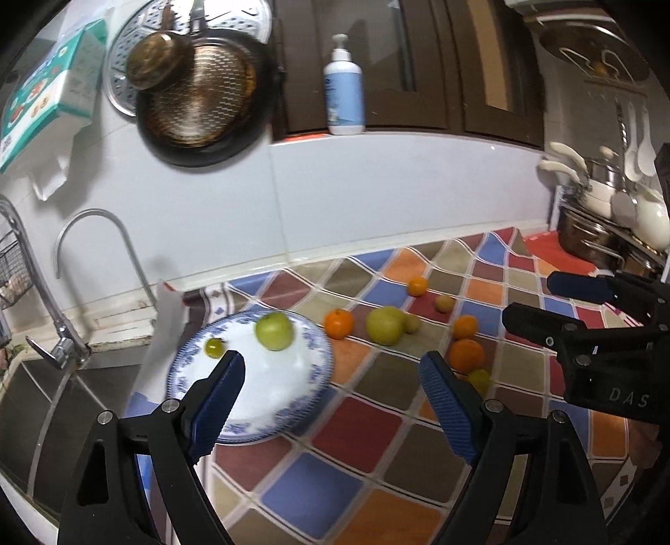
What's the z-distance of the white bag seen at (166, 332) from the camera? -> 12.8 in.
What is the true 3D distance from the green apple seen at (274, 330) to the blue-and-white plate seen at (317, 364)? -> 2.6 in.
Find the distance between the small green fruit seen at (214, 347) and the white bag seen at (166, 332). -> 3.8 in.
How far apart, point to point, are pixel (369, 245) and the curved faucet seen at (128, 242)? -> 15.9 in.
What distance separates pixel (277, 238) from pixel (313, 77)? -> 12.1 in.
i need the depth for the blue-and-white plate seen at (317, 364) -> 11.4 in.
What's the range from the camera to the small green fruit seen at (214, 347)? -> 12.2 in.
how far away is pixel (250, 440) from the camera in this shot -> 8.1 in.
